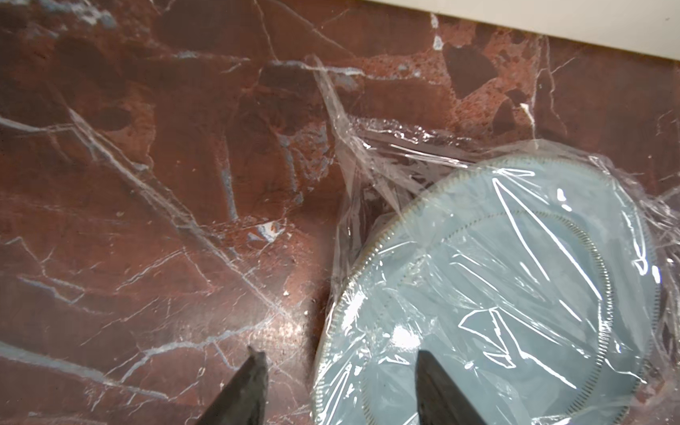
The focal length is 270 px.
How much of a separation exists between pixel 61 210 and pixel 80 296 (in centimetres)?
3.7

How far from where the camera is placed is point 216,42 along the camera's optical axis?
0.116 m

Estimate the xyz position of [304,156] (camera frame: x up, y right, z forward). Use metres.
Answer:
(0.025, -0.018, 0.131)

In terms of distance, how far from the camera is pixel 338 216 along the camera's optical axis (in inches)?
5.51

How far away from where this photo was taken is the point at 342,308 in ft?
0.410

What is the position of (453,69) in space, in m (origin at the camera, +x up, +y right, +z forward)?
(0.068, 0.058, 0.138)

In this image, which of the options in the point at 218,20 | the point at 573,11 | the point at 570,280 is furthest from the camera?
the point at 570,280

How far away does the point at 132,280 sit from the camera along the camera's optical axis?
126 millimetres

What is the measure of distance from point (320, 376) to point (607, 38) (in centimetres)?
22.3

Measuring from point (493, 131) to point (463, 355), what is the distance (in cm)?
12.2

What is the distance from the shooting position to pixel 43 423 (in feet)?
0.427

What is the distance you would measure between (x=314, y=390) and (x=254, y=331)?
42 millimetres

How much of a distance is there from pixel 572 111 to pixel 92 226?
255 mm

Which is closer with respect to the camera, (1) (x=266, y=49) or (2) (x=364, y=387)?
(1) (x=266, y=49)

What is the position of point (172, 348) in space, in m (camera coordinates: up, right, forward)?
(-0.065, -0.085, 0.136)

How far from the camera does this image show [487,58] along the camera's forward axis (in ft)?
0.459

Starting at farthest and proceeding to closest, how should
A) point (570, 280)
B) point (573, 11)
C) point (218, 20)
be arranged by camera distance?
point (570, 280) → point (573, 11) → point (218, 20)

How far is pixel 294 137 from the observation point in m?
0.129

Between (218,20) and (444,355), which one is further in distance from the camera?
(444,355)

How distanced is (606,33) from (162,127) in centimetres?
22.7

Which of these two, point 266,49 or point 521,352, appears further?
point 521,352

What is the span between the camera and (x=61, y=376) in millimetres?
128

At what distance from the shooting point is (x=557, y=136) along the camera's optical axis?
0.156 m
